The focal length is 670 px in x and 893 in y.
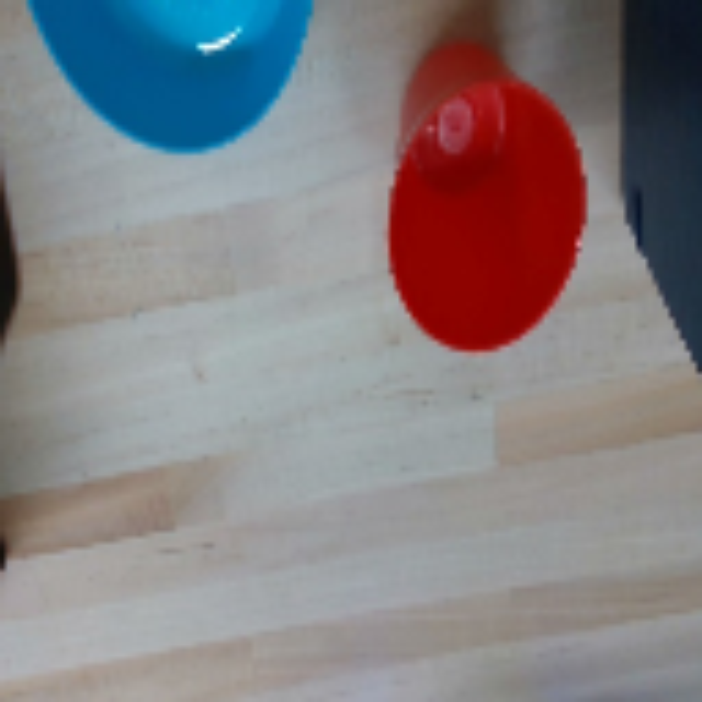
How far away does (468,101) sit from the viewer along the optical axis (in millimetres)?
331

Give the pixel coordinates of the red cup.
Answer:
[490, 205]

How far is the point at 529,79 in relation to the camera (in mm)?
321

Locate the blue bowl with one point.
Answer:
(178,63)

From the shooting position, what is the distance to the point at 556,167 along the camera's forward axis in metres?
0.28

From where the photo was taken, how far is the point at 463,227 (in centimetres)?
31.8
